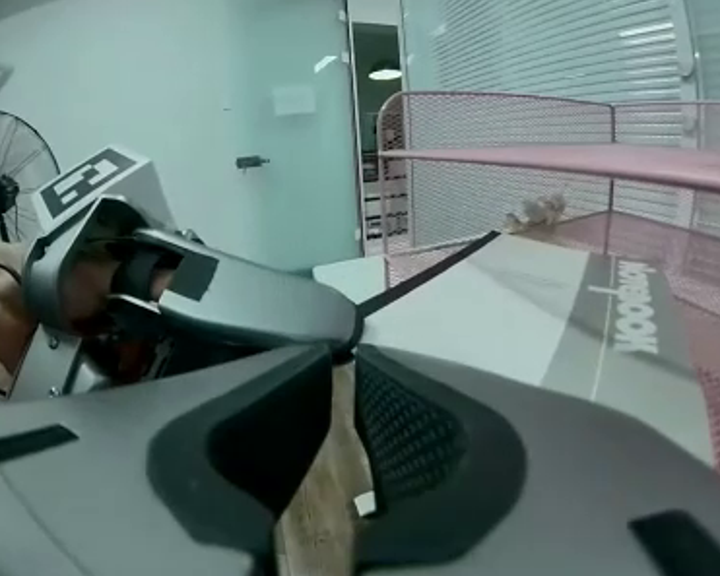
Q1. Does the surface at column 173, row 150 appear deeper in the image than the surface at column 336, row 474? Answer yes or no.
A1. yes

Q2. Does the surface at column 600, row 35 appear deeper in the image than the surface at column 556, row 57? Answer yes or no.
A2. no

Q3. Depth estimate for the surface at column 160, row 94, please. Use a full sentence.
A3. Measured from the camera, the surface at column 160, row 94 is 1.42 metres away.

